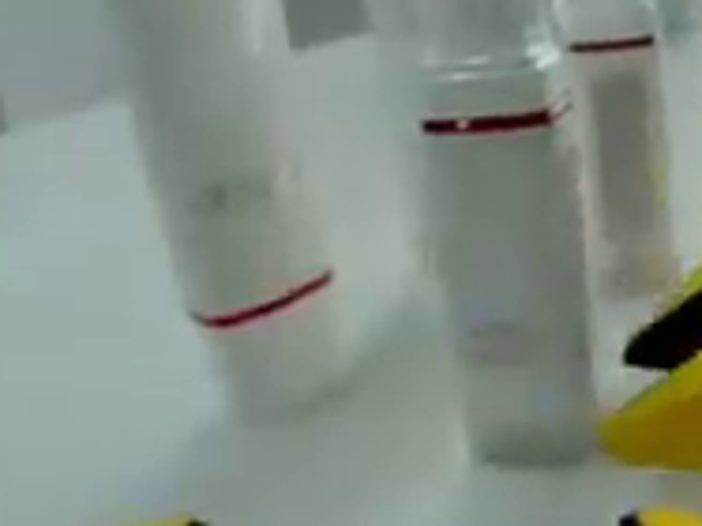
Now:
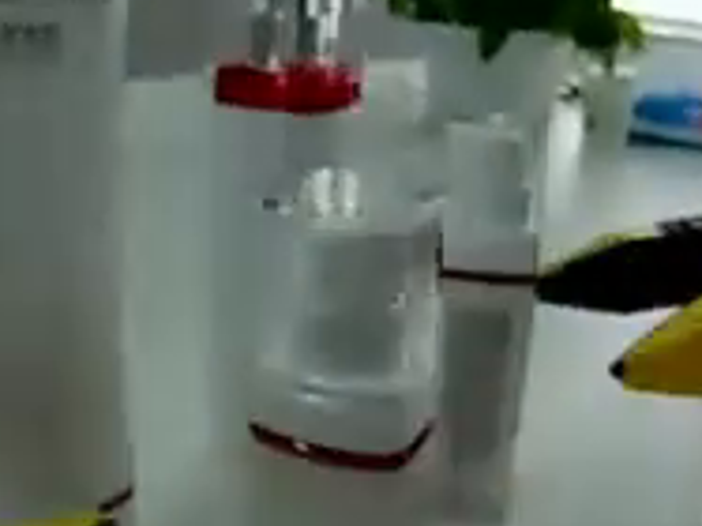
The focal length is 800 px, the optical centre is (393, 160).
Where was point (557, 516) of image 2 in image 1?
out of view
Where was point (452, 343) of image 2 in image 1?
[600, 114]
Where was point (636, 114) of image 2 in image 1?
out of view
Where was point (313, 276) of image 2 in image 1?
out of view
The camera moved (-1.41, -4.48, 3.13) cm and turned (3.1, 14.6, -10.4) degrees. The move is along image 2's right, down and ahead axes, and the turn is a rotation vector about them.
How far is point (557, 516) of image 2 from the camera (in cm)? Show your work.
In image 1: out of view, so can't triangulate
Depth ~ 22.8 cm
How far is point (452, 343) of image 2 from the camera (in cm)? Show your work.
In image 1: (600, 114)
Lens distortion: small
Corrected for the turn = (600, 114) rotated by (-3.1, -14.6, 10.4) degrees = (393, 177)
Disparity in y = 177 - 343 = -166 px
Pixels from centre = 177 - 160 = 17 px
Depth = (focal length * move down - pixels from centre * move ahead) / disparity = (800 * (-4.48) - 17 * 3.13) / (-166) = (-3584 - 53.21) / (-166) = -3637.21 / (-166) = 21.9 cm
